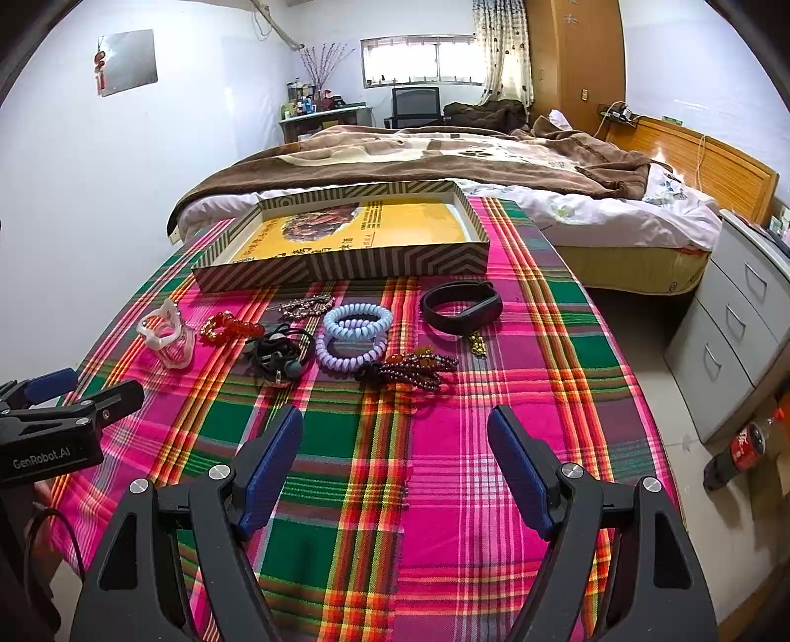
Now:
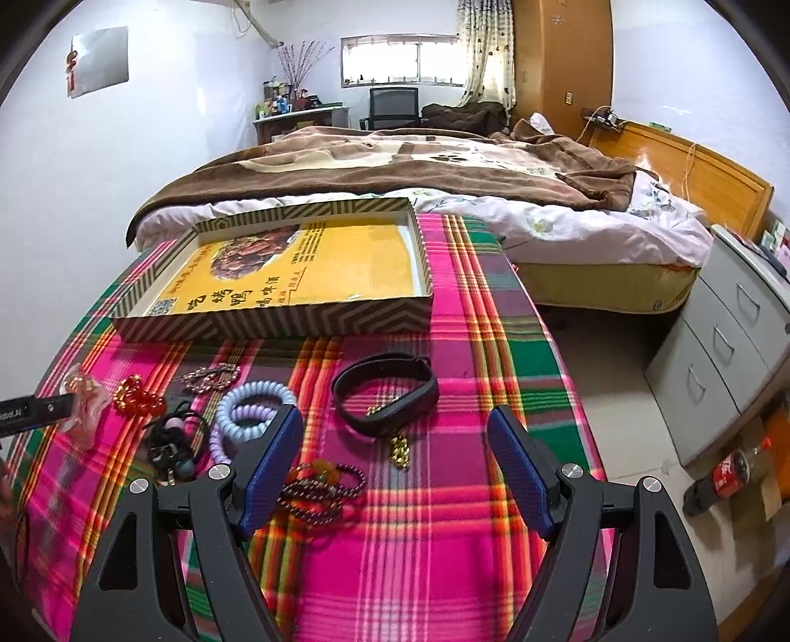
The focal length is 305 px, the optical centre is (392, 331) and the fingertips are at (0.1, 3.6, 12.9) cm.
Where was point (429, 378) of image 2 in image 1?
[494, 294]
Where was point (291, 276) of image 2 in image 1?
[364, 237]
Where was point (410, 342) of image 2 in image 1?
[472, 279]
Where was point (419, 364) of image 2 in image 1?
[484, 287]
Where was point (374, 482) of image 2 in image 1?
[461, 366]
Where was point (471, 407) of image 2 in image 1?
[526, 319]
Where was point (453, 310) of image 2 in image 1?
[501, 261]
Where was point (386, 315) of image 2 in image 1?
[453, 258]
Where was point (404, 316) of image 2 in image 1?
[467, 259]
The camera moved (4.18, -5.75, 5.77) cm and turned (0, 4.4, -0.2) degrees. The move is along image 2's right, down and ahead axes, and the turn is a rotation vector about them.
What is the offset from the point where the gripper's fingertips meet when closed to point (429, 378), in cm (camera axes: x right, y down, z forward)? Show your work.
In image 1: (494, 294)
Lens distortion: small
With the camera's turn undone = (494, 294) rotated by (0, -4.4, 0.2) degrees = (469, 295)
Parallax in y = 295 - 378 = -83 px
Pixels from centre = 295 - 331 = -36 px
Depth = (focal length · move down - pixels from centre · move ahead) / parallax = (305 · (-5.75) - (-36) · 5.77) / (-83) = (-1753.75 - (-207.72)) / (-83) = -1546.03 / (-83) = 18.6 cm
Right of the camera = (x - centre x) · depth / focal length = (429 - 392) · 18.6 / 305 = 2.3 cm
Down from the camera = (y - centre y) · depth / focal length = (378 - 331) · 18.6 / 305 = 2.9 cm
Offset = (right, down, depth) - fingertips = (2.3, 2.9, 18.6) - (0.1, 3.6, 12.9) = (2.2, -0.7, 5.7) cm
If I closed now, would that point be between the fingertips? no
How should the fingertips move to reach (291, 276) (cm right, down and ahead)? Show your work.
In image 1: (364, 237)
Lens distortion: too large to triangulate
Depth by eye ≈ 29.6 cm
Right of the camera ≈ -10.4 cm
Down from the camera ≈ -5.6 cm
Offset = (right, down, depth) - fingertips = (-10.4, -5.6, 29.6) - (0.1, 3.6, 12.9) = (-10.5, -9.2, 16.7) cm
If I closed now, would that point be between the fingertips? no
